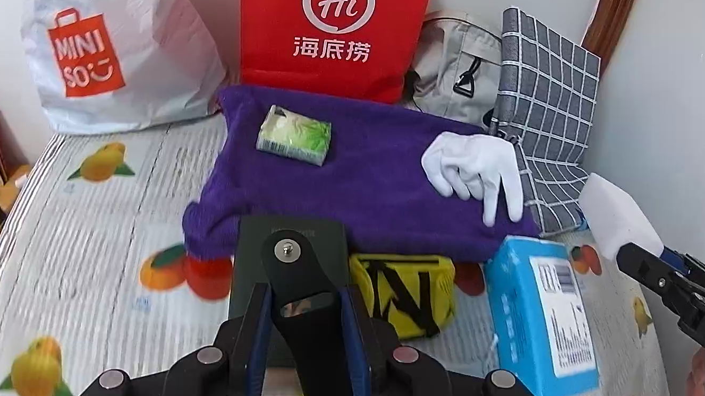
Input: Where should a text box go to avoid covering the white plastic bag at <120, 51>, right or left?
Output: Right.
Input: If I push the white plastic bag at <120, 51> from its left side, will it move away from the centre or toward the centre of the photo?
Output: Toward the centre.
